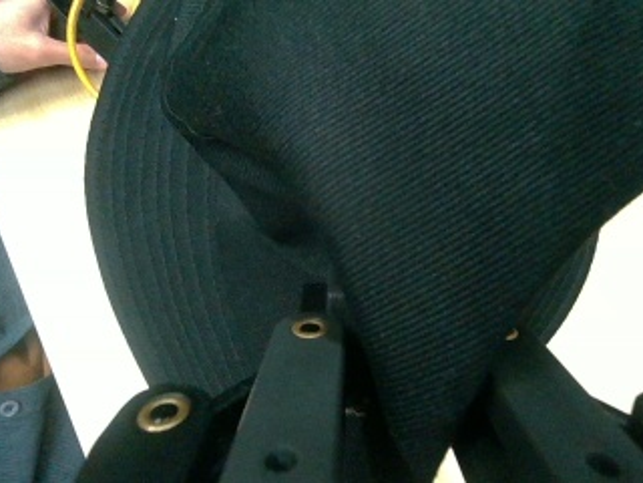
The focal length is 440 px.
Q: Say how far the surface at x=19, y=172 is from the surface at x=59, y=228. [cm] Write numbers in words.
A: eight centimetres
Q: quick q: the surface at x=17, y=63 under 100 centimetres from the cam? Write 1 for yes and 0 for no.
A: 1
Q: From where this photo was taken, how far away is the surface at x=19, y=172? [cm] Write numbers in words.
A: forty-four centimetres
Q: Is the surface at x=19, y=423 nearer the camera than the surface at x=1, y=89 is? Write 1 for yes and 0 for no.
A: 1
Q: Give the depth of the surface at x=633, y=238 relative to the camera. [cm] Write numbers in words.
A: forty-five centimetres
